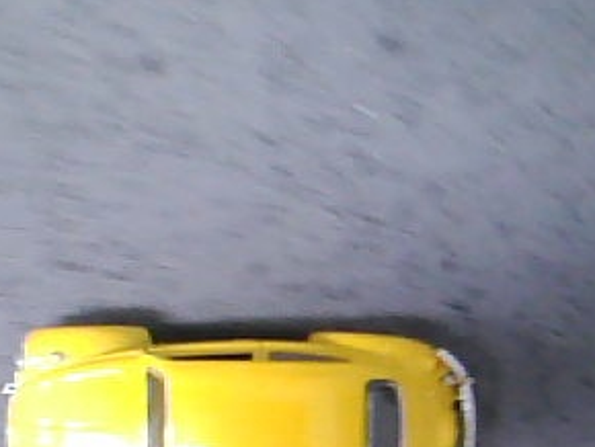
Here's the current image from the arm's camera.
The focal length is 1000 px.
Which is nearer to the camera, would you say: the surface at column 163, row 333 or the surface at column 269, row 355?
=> the surface at column 269, row 355
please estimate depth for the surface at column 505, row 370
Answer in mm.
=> ~249 millimeters
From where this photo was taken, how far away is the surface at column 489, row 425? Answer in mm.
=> ~248 millimeters
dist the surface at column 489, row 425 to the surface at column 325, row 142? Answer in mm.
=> ~82 millimeters
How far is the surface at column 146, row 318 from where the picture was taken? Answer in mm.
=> ~250 millimeters
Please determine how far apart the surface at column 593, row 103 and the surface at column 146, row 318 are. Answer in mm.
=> ~125 millimeters
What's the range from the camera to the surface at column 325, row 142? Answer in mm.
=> ~256 millimeters
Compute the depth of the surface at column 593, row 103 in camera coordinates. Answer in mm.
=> ~257 millimeters
